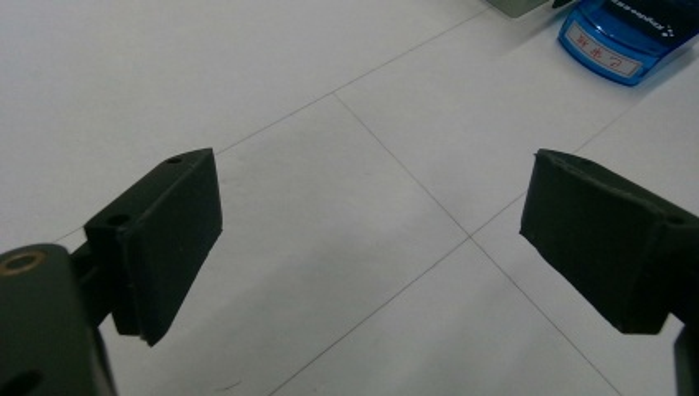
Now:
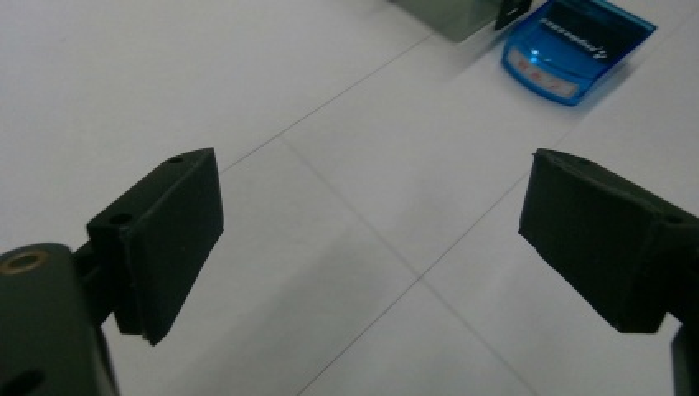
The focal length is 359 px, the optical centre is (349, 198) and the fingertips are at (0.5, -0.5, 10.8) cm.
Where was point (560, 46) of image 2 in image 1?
[626, 22]
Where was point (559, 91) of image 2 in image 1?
[620, 69]
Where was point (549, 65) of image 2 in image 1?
[613, 40]
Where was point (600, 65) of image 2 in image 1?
[668, 43]
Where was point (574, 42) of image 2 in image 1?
[641, 19]
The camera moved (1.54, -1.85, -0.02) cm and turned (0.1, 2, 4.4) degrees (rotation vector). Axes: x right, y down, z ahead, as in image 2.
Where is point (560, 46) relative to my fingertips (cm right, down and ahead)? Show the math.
In image 1: (626, 22)
Lens distortion: small
Without the rotation = (626, 22) rotated by (-0.1, -2, -4.4) degrees = (593, 7)
Parallax in y = 7 - 46 = -39 px
Pixels from centre = 7 - 198 = -191 px
Depth = (focal length * move down - pixels from centre * move ahead) / parallax = (359 * (-1.85) - (-191) * (-0.02)) / (-39) = (-664.15 - 3.82) / (-39) = -667.97 / (-39) = 17.1 cm
Right of the camera ≈ 10.2 cm
Down from the camera ≈ -7.3 cm
Offset = (right, down, depth) - fingertips = (10.2, -7.3, 17.1) - (0.5, -0.5, 10.8) = (9.7, -6.8, 6.3) cm
Would the fingertips close on that exact spot? no
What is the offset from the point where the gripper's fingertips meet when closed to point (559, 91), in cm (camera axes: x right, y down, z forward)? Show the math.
In image 1: (620, 69)
Lens distortion: small
Without the rotation = (620, 69) rotated by (-0.1, -2, -4.4) degrees = (590, 53)
Parallax in y = 53 - 91 = -38 px
Pixels from centre = 53 - 198 = -145 px
Depth = (focal length * move down - pixels from centre * move ahead) / parallax = (359 * (-1.85) - (-145) * (-0.02)) / (-38) = (-664.15 - 2.9) / (-38) = -667.05 / (-38) = 17.6 cm
Right of the camera = (x - centre x) * depth / focal length = (559 - 349) * 17.6 / 359 = 10.3 cm
Down from the camera = (y - centre y) * depth / focal length = (91 - 198) * 17.6 / 359 = -5.2 cm
Offset = (right, down, depth) - fingertips = (10.3, -5.2, 17.6) - (0.5, -0.5, 10.8) = (9.8, -4.7, 6.8) cm
Would the fingertips close on that exact spot? no
